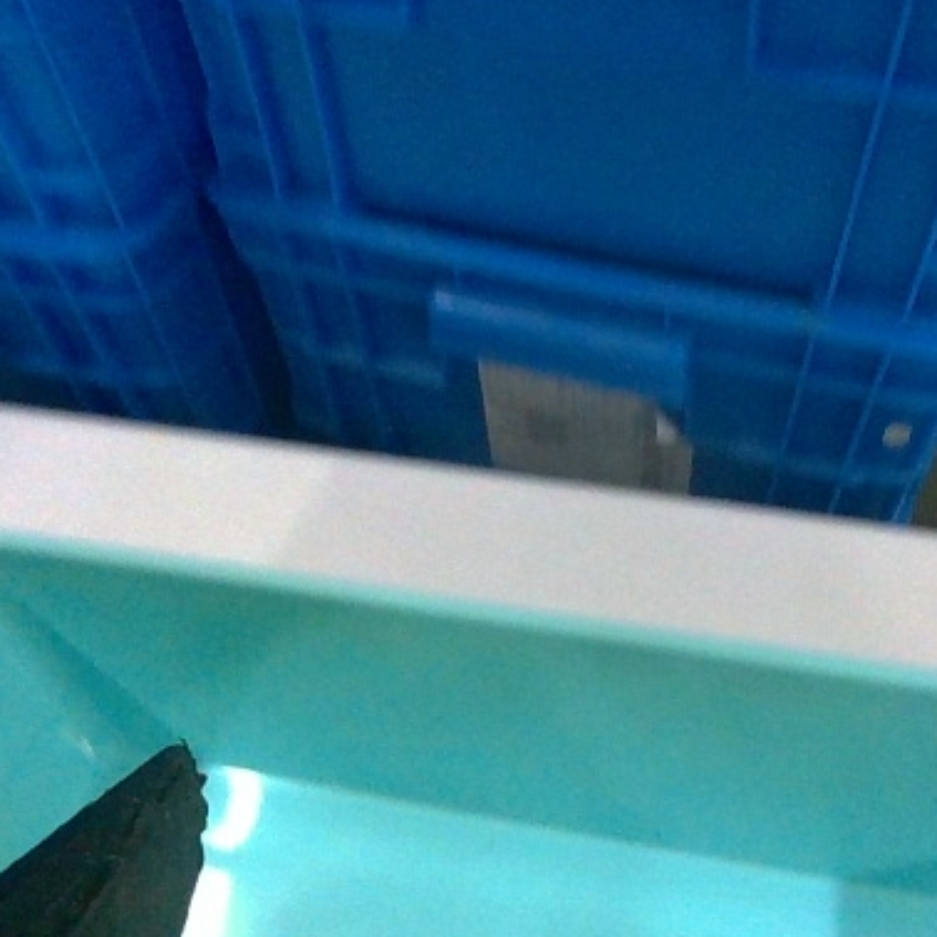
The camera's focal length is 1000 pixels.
Looking down the gripper's axis, the fingertips are behind the blue box at (821, 127) by twenty-five centimetres.
With respect to the gripper tips, the lateral displacement of the blue box at (821, 127) is eight centimetres to the right.
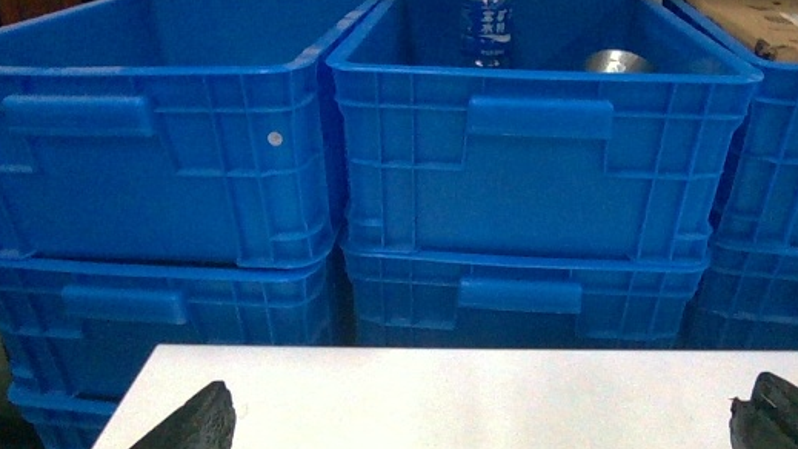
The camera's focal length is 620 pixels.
Looking down the gripper's axis, the fingertips are behind the blue box at (545, 157) by thirty-six centimetres.
With respect to the gripper tips, the lateral displacement of the blue box at (545, 157) is eight centimetres to the right.
